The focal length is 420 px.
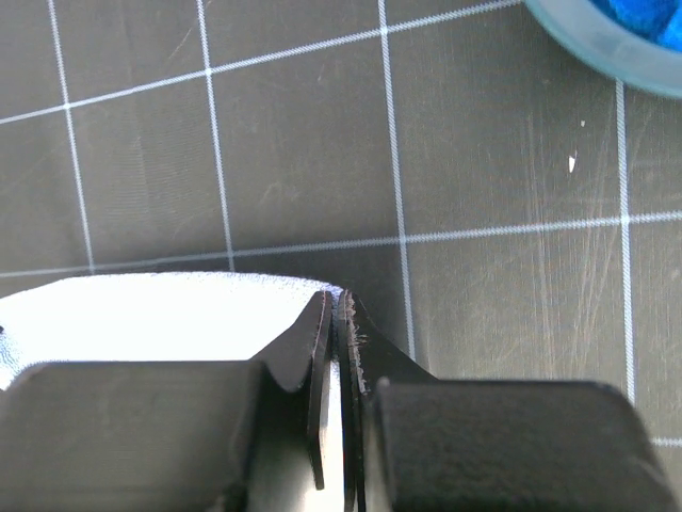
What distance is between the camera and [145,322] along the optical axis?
18.7 cm

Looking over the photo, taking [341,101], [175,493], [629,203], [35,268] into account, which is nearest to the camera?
[175,493]

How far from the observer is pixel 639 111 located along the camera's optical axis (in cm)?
18.6

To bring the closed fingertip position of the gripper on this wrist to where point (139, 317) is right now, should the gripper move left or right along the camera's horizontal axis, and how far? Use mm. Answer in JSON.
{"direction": "left", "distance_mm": 90}

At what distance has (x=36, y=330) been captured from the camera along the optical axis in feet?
0.696

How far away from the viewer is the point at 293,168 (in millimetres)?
235

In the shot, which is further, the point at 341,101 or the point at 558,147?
the point at 341,101

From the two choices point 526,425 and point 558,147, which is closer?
point 526,425

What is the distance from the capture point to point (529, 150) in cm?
20.1

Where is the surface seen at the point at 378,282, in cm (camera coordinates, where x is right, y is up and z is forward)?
(2.0, -1.5, 22.9)

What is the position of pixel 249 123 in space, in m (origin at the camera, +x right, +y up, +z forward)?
(-0.053, 0.076, 0.240)

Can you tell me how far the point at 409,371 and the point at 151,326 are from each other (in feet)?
0.472

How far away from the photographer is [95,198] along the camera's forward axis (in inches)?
10.88

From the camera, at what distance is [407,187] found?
0.718ft

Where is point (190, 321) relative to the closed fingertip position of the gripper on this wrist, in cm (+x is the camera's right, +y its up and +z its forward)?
(-6.3, -1.0, 2.9)

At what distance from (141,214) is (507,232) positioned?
0.725ft

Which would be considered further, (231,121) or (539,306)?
(231,121)

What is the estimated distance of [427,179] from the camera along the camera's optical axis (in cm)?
21.6

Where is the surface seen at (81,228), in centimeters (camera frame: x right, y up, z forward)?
(-17.8, 1.8, 28.3)

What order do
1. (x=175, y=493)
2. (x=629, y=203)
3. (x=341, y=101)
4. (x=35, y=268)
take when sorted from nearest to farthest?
(x=175, y=493), (x=629, y=203), (x=341, y=101), (x=35, y=268)

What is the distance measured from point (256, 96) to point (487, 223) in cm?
14.6

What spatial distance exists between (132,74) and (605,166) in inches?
10.70

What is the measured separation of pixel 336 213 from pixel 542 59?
4.94 inches

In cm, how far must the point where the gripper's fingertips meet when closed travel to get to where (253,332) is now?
4.0

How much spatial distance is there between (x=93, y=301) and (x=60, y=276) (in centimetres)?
11.7

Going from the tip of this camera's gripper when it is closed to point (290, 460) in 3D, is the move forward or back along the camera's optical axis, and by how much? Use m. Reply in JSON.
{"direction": "back", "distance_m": 0.088}

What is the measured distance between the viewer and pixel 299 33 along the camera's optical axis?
226mm
